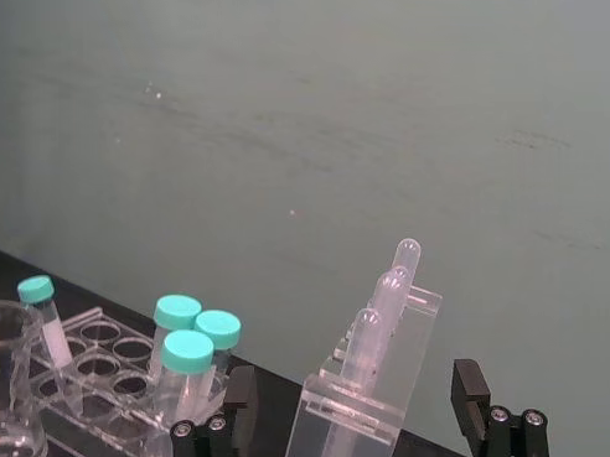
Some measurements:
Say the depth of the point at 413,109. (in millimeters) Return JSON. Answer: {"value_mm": 758}
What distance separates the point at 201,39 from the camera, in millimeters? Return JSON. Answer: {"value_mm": 876}
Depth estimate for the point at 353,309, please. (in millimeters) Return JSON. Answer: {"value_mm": 890}
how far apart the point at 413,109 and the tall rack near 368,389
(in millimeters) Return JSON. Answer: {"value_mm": 612}
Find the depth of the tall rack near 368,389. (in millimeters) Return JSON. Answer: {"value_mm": 224}
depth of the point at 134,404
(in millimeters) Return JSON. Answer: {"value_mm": 358}
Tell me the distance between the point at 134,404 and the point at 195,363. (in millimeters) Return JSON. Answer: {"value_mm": 70}
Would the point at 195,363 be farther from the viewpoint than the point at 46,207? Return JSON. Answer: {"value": false}
